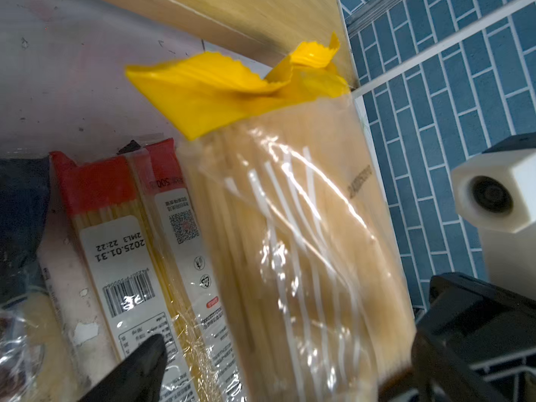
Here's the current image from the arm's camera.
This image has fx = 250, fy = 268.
Q1. Sideways and up-down adjustment to point the claw at the blue-ended package in inches? Roughly is fine.
A1. 6 inches to the left / 1 inch down

Q2. Advance the TCP 2 inches along its approach direction: would it remain short of the blue-ended package?
A2. no

